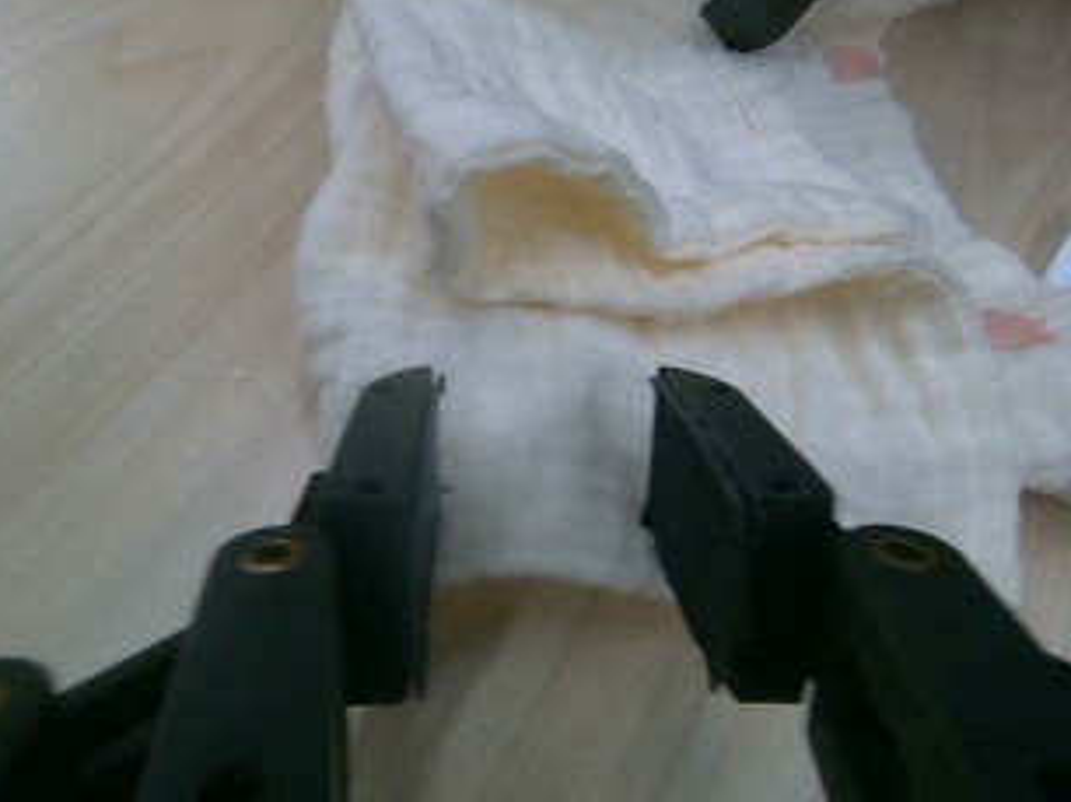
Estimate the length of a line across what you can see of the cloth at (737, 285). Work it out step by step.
Physical span ≈ 14.6 cm
Edge pixels: (299, 285), (1048, 285)
Span in the image = 1048 − 299 = 749 px
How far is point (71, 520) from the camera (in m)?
0.121
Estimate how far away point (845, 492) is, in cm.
11.6
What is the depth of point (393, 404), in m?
0.092
